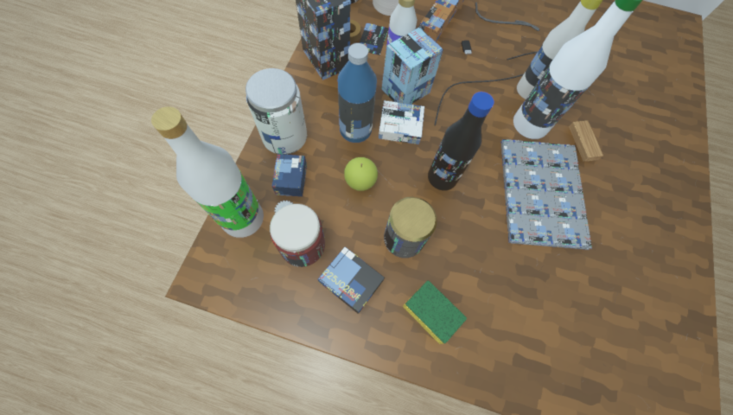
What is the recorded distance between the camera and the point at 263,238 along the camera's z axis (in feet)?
2.144

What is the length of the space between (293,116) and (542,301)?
0.534 metres

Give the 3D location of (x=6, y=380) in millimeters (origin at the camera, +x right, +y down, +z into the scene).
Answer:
(-1177, 567, 1197)

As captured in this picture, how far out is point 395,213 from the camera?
56.4cm

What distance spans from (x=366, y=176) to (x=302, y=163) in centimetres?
12.1

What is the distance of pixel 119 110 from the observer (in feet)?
5.258

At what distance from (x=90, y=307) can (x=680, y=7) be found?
1997mm

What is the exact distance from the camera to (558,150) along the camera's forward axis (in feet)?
2.431

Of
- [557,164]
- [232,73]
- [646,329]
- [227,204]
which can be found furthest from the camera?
[232,73]

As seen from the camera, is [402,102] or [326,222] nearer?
[326,222]

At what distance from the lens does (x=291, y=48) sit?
1.777 metres

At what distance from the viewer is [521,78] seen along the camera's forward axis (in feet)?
2.594

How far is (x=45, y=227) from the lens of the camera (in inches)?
54.82

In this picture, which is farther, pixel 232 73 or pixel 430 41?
pixel 232 73

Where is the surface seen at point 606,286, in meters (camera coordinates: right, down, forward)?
(0.425, 0.140, 0.649)

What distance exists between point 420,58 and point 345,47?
16.8 cm

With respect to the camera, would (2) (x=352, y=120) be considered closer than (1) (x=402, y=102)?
Yes

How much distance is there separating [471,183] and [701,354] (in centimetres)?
47.2

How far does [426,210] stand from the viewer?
0.569 metres

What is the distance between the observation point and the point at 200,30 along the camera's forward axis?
1.794 meters

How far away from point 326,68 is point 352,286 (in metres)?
0.455

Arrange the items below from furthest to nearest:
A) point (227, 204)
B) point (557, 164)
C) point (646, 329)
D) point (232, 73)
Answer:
1. point (232, 73)
2. point (557, 164)
3. point (646, 329)
4. point (227, 204)

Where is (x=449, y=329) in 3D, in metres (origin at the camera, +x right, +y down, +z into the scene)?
(0.131, 0.193, 0.577)
